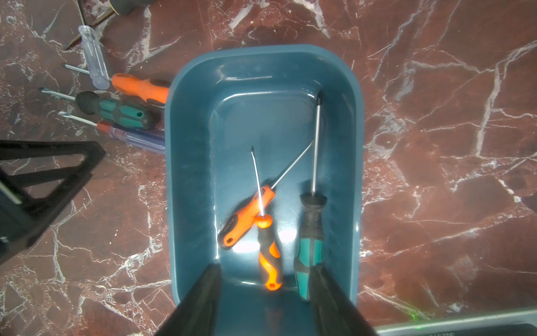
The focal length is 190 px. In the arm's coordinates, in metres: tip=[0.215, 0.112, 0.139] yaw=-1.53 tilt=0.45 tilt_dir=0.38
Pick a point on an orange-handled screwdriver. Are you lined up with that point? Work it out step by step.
Orange-handled screwdriver: pixel (152, 90)
Spot straight below the gripper: (282, 208)
Error right in the image ≈ -0.142 m
Error up in the image ≈ 0.122 m
Image right, in the arm's axes = (cos(yaw), sin(yaw)) = (cos(-1.53), sin(-1.53)) = (0.041, -0.999)
Image up, in the arm's axes = (-sin(yaw), cos(yaw)) = (0.999, 0.041)
Move = error right · image right + error up · image up = -0.142 · (0.041, -0.999) + 0.122 · (0.999, 0.041) = (0.116, 0.147) m
Target = tip + move = (0.215, 0.112) + (0.116, 0.147) = (0.331, 0.259) m
Length of the move = √(0.116² + 0.147²) = 0.187 m
Lined up (within 0.02 m)? 0.187 ≥ 0.02, so no
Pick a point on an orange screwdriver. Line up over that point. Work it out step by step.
Orange screwdriver: pixel (239, 223)
Spot straight below the gripper: (282, 208)
Error right in the image ≈ -0.046 m
Error up in the image ≈ -0.013 m
Image right, in the arm's axes = (cos(yaw), sin(yaw)) = (cos(-1.53), sin(-1.53)) = (0.041, -0.999)
Image up, in the arm's axes = (-sin(yaw), cos(yaw)) = (0.999, 0.041)
Move = error right · image right + error up · image up = -0.046 · (0.041, -0.999) + (-0.013) · (0.999, 0.041) = (-0.015, 0.045) m
Target = tip + move = (0.215, 0.112) + (-0.015, 0.045) = (0.200, 0.157) m
Length of the move = √((-0.015)² + 0.045²) = 0.047 m
Lined up before the move (within 0.02 m)? 0.047 ≥ 0.02, so no
